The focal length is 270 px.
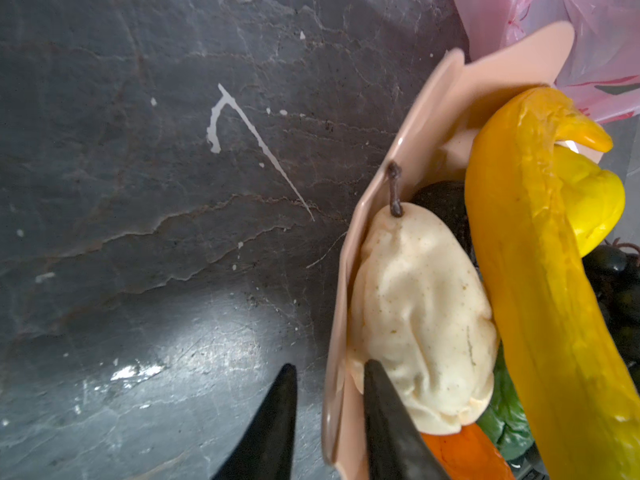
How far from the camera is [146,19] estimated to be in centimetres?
9.4

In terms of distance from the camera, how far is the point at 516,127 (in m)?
0.094

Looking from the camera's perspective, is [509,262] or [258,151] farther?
[258,151]

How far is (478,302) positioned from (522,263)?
0.061ft

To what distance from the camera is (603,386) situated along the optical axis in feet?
0.244

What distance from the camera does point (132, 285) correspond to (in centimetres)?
10.4

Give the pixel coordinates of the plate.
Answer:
(413,124)

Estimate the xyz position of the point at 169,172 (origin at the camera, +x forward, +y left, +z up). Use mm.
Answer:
(104, 57, 24)

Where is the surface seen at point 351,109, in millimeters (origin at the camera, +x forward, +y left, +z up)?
(143, -17, 66)

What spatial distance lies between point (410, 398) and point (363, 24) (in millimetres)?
163

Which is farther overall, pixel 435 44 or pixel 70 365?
pixel 435 44

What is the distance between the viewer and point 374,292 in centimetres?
8.9

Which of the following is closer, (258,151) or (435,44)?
(258,151)

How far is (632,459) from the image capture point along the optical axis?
0.069m

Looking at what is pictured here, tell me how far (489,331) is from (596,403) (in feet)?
0.097

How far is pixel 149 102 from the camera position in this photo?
9.8cm

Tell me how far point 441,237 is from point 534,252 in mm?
29

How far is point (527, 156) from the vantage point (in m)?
0.092
